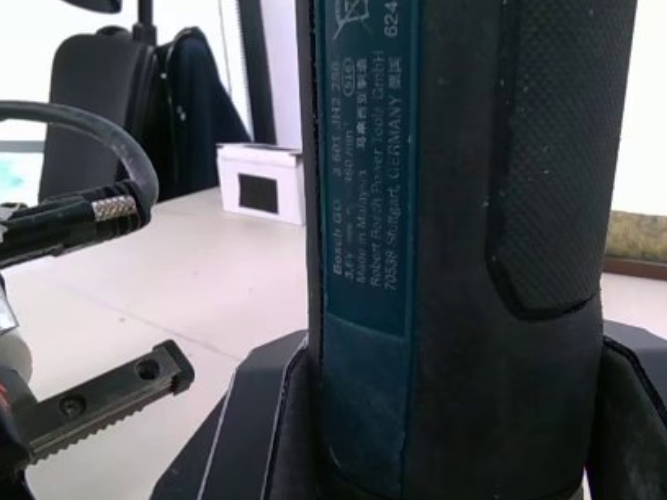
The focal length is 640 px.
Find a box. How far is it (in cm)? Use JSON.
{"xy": [260, 175], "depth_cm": 70.1}
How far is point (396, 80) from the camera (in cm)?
6.2
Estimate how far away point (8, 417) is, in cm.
12.5
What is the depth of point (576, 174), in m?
0.065
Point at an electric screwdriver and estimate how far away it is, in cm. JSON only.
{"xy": [466, 64], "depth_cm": 6.0}
